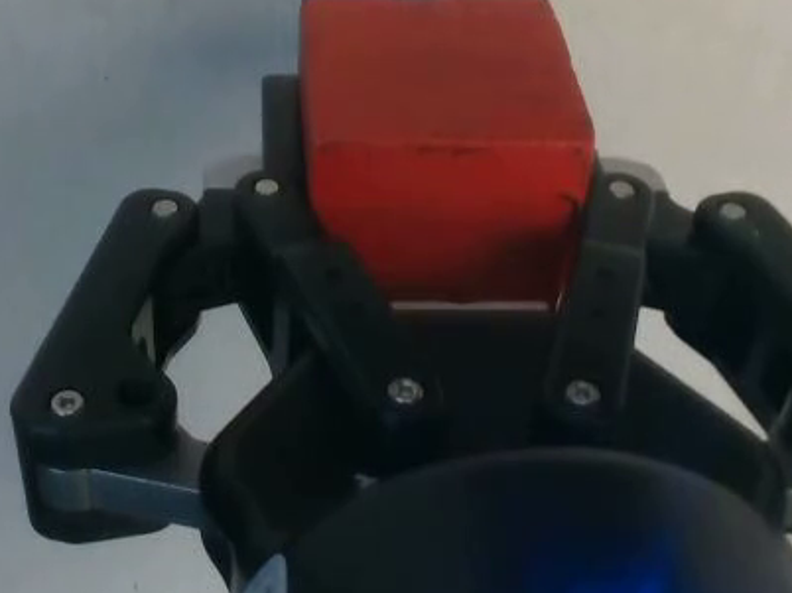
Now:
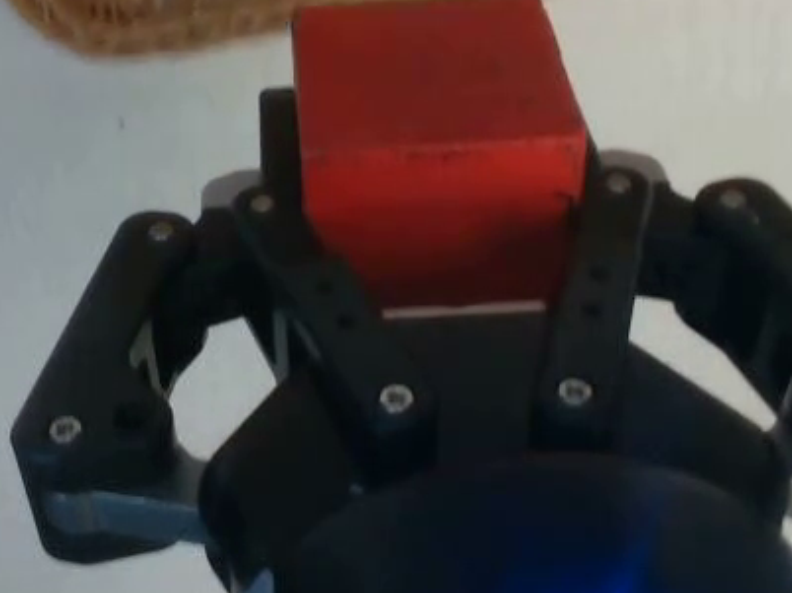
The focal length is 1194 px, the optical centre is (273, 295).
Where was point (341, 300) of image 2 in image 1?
moved
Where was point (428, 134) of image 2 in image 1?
moved
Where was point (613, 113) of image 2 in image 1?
out of view
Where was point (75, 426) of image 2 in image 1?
moved
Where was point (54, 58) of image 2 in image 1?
out of view
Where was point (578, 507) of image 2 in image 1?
on the gripper
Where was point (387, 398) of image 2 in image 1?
moved
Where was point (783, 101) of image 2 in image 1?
out of view
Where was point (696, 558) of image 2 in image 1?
on the gripper
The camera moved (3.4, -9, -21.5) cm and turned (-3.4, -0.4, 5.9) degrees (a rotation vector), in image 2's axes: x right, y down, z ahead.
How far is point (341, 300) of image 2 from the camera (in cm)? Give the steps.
Same point in image 1: it moved, so can't triangulate
Depth ≈ 15.2 cm
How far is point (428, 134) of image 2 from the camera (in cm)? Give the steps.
Same point in image 1: it moved, so can't triangulate
Depth ≈ 17.3 cm
